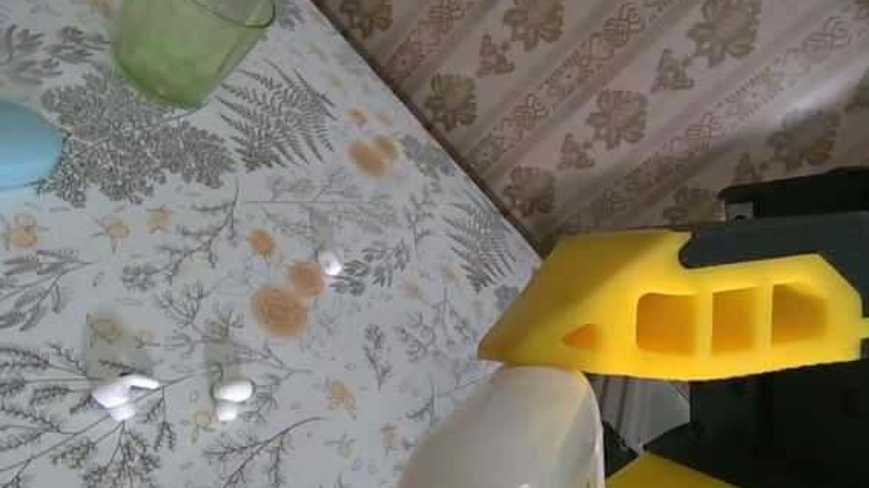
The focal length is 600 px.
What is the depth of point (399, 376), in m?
0.452
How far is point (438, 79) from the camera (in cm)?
69.5
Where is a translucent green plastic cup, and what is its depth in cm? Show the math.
Pixel: (189, 25)
Edge pixels: (114, 31), (264, 31)
Apparent size = 264 − 114 = 150 px
Real size ≈ 9.7 cm
Distance from the camera = focal length × real size ÷ apparent size = 600 × 9.7 ÷ 150 = 38.8 cm
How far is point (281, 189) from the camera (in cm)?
46.0
